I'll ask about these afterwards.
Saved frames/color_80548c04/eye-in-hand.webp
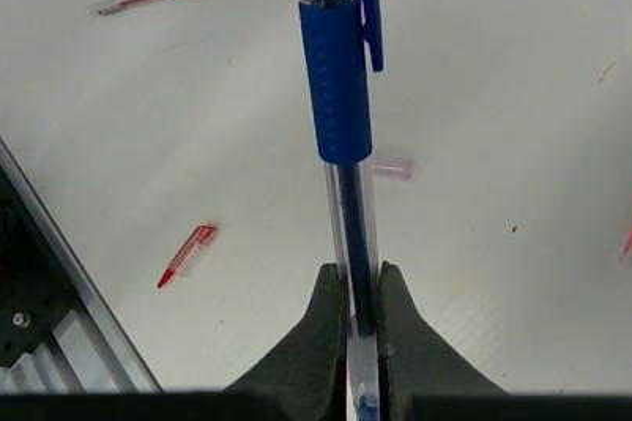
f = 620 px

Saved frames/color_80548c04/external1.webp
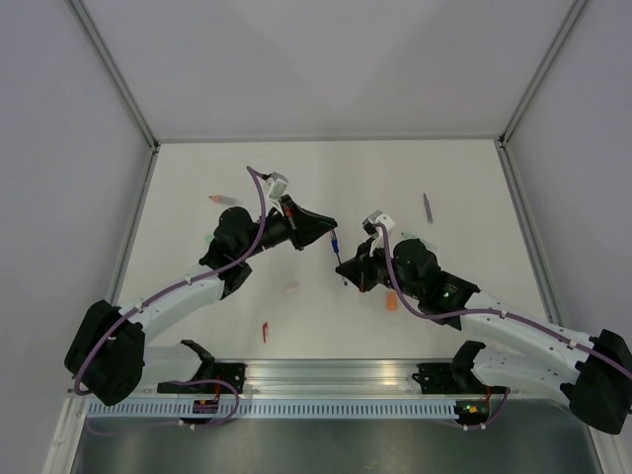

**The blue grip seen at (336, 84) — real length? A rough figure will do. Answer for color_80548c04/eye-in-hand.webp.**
3 cm

